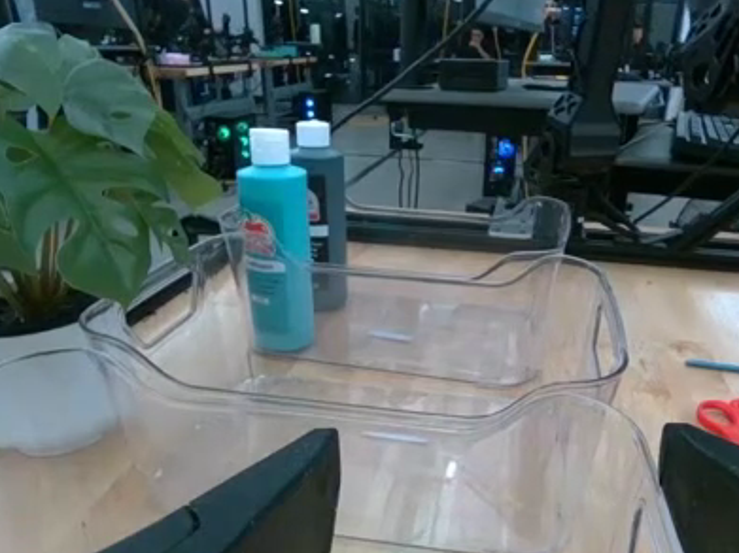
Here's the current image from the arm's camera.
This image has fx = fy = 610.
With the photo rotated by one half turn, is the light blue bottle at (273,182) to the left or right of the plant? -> left
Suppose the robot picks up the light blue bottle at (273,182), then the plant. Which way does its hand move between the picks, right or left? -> left
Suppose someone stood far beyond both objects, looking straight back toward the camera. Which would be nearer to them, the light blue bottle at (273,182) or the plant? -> the light blue bottle
